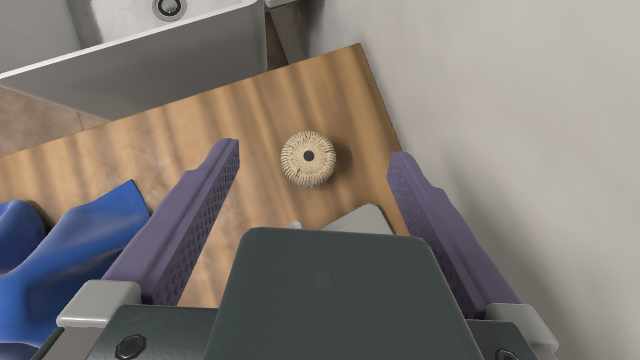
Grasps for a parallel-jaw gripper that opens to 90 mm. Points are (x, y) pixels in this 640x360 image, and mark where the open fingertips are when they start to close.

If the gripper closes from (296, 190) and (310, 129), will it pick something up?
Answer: Yes

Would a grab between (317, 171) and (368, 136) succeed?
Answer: No

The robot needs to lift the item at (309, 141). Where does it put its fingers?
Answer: [[275, 154], [339, 166]]

